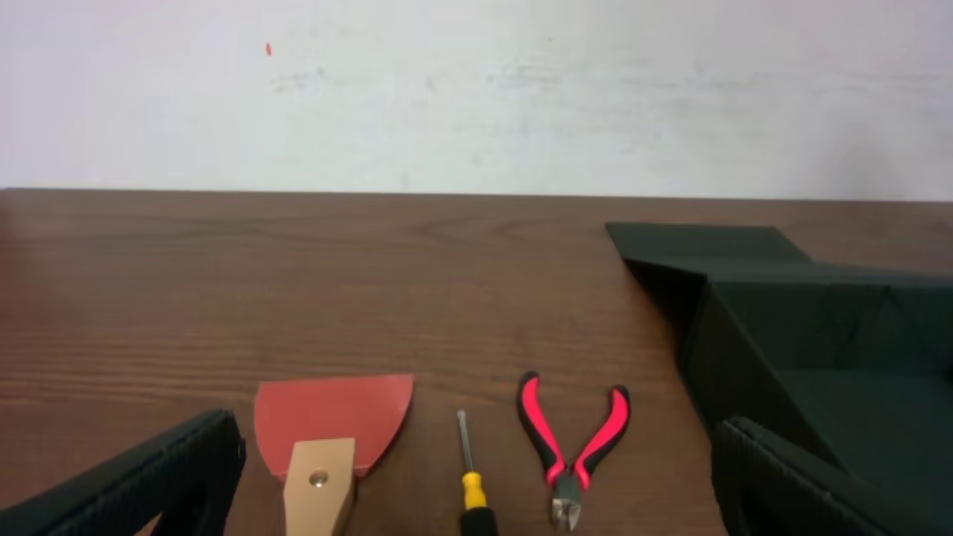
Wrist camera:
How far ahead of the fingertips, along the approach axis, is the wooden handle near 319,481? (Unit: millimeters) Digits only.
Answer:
110
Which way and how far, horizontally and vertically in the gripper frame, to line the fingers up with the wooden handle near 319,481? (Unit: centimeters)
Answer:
left 8.6, down 14.3
